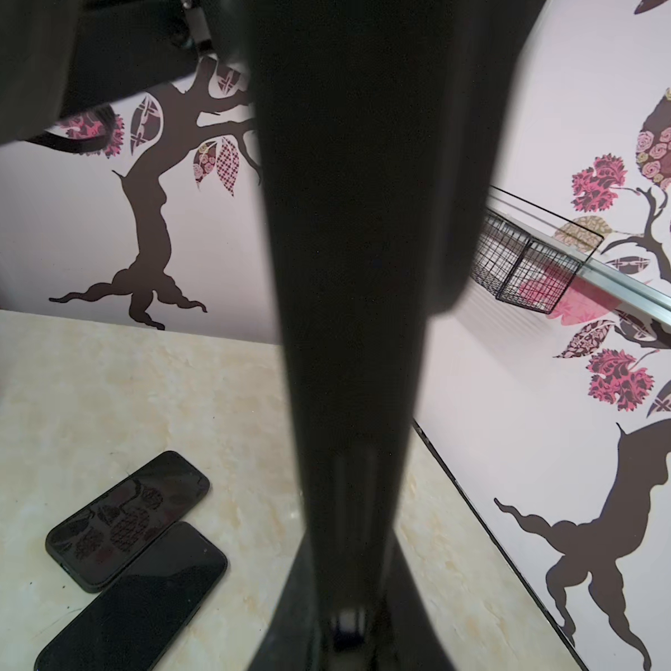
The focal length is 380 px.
Query: How much jaw opening does the glossy screen require? Tell me briefly.
Result: Around 72 mm, I'd say.
